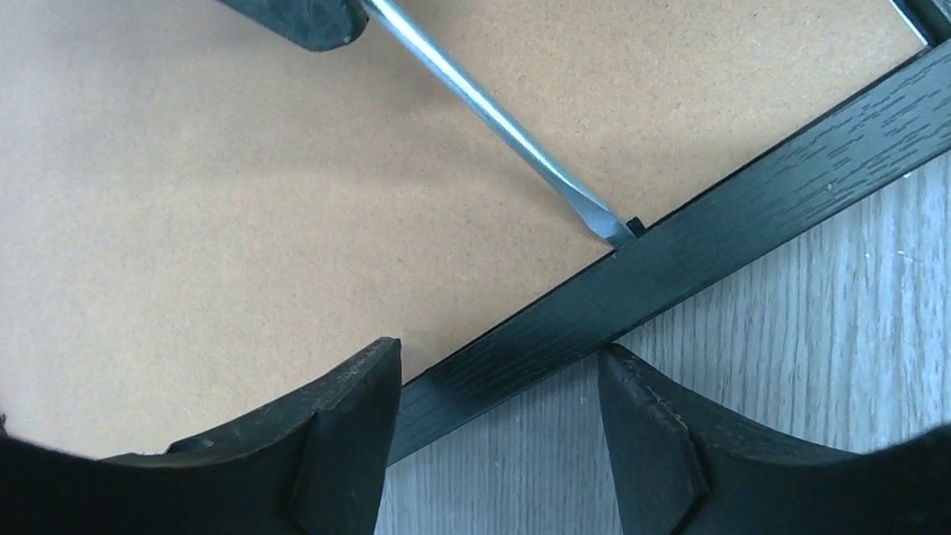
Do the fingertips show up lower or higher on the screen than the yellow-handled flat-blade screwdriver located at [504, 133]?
Lower.
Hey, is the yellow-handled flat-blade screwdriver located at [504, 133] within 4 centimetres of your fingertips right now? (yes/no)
No.
